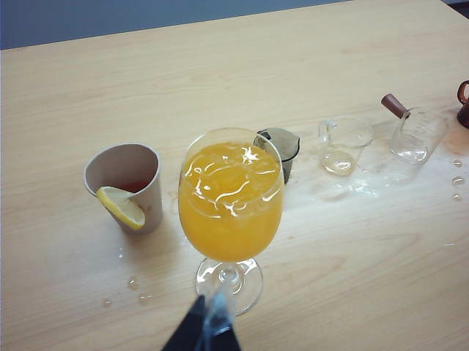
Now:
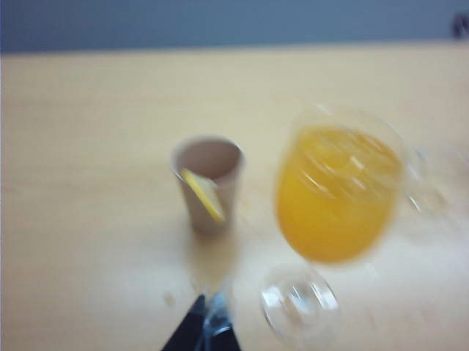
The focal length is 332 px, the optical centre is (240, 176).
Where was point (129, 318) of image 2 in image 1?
[73, 328]
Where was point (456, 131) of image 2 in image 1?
[364, 87]
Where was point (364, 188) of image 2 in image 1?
[245, 205]
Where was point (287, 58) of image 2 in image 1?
[201, 24]
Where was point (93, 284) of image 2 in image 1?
[32, 303]
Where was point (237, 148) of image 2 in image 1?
[150, 150]
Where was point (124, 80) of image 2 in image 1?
[27, 72]
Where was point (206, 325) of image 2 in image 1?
on the gripper
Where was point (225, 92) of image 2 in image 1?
[140, 73]
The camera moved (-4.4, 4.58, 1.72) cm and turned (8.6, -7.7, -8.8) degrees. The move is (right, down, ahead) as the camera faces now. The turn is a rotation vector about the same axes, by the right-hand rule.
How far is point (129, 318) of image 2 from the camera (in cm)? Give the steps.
Match in image 1: (73, 328)
Lens distortion: small
Without the rotation = (73, 328) rotated by (-8.6, 7.7, 8.8) degrees = (91, 355)
Shift in x = 91 - 129 = -38 px
Pixels from centre = 91 - 240 = -149 px
Depth = (focal length × move right - pixels from centre × move ahead) / shift = (332 × (-4.4) - (-149) × 1.72) / (-38) = (-1460.8 - (-256.28)) / (-38) = -1204.52 / (-38) = 31.7 cm
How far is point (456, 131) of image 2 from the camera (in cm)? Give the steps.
Match in image 1: (364, 87)
Lens distortion: small
Without the rotation = (364, 87) rotated by (-8.6, 7.7, 8.8) degrees = (423, 159)
Shift in x = 423 - 456 = -33 px
Pixels from centre = 423 - 240 = 183 px
Depth = (focal length × move right - pixels from centre × move ahead) / shift = (332 × (-4.4) - 183 × 1.72) / (-33) = (-1460.8 - 314.76) / (-33) = -1775.56 / (-33) = 53.8 cm
